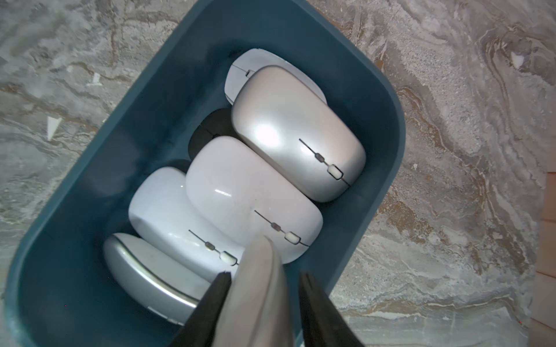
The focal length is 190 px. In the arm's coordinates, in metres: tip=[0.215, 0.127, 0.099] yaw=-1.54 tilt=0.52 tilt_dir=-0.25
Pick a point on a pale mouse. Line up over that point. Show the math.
Pale mouse: pixel (258, 300)
Where the gripper would land: (268, 281)
Gap right in the image ≈ -0.007 m
Gap up in the image ≈ 0.002 m
Image right, in the arm's axes = (cos(yaw), sin(yaw)) = (cos(-1.54), sin(-1.54)) = (0.031, -1.000)
Image up, in the arm's axes = (-sin(yaw), cos(yaw)) = (1.000, 0.031)
Move = gap right × image right + gap up × image up = -0.007 × (0.031, -1.000) + 0.002 × (1.000, 0.031) = (0.002, 0.007) m
Goal = tip + move = (0.215, 0.127) + (0.002, 0.007) = (0.217, 0.134) m
Length of the move = √(0.002² + 0.007²) = 0.007 m
Lined up before moving (within 0.02 m)? 0.007 < 0.02, so yes
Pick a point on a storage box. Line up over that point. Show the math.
Storage box: pixel (388, 126)
Where the gripper would land: (268, 281)
Gap right in the image ≈ 0.097 m
Gap up in the image ≈ 0.084 m
Image right, in the arm's axes = (cos(yaw), sin(yaw)) = (cos(-1.54), sin(-1.54)) = (0.031, -1.000)
Image up, in the arm's axes = (-sin(yaw), cos(yaw)) = (1.000, 0.031)
Move = gap right × image right + gap up × image up = 0.097 × (0.031, -1.000) + 0.084 × (1.000, 0.031) = (0.087, -0.094) m
Goal = tip + move = (0.215, 0.127) + (0.087, -0.094) = (0.302, 0.033) m
Length of the move = √(0.087² + (-0.094)²) = 0.128 m
Lined up before moving (within 0.02 m)? 0.128 ≥ 0.02, so no
